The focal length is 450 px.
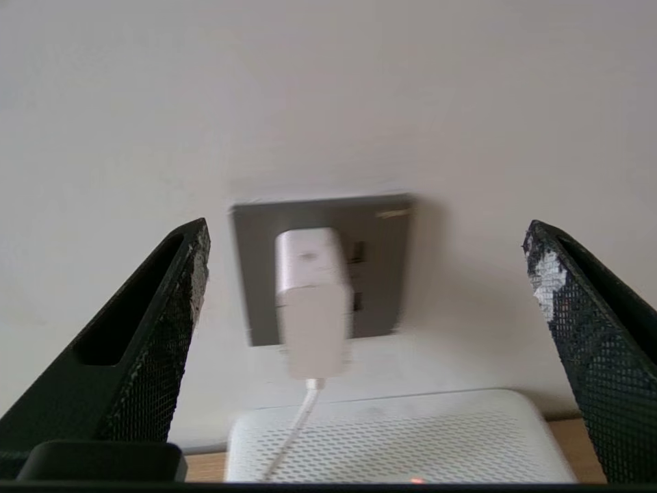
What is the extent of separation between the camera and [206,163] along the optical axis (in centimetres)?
20.2

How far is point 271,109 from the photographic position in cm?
19.0

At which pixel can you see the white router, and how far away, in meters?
(399,432), 0.294 meters

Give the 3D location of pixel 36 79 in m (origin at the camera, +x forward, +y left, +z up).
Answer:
(0.174, 0.115, 0.066)

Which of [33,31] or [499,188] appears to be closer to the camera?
[33,31]

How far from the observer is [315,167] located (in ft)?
0.680

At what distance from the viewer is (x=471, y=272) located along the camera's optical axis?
0.253 metres

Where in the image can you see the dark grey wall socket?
(384, 268)

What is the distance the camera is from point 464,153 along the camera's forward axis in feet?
0.687

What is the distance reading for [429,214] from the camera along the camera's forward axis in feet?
0.748

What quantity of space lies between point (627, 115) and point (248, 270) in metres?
0.196

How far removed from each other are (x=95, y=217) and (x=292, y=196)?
9.5 cm

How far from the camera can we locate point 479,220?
0.761 ft

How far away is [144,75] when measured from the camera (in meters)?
0.177

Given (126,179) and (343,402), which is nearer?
(126,179)

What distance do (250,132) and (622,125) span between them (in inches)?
6.85

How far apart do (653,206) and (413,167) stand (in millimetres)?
139

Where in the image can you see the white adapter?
(310, 300)

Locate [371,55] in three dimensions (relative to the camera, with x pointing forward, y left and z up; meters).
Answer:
(0.181, -0.017, 0.078)

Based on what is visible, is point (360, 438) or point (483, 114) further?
point (360, 438)
